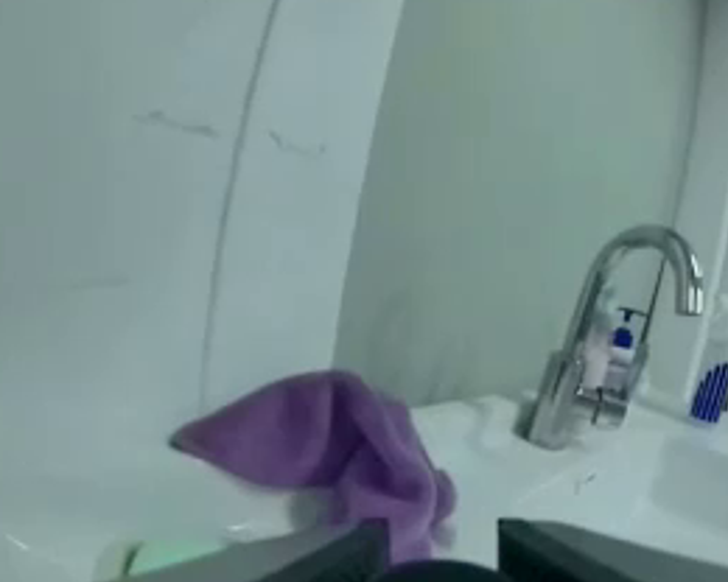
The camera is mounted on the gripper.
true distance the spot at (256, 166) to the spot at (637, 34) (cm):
118.4
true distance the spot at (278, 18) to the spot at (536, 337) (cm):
77.2
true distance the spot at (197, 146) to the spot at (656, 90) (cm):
136.8
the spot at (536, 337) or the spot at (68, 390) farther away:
spot at (536, 337)
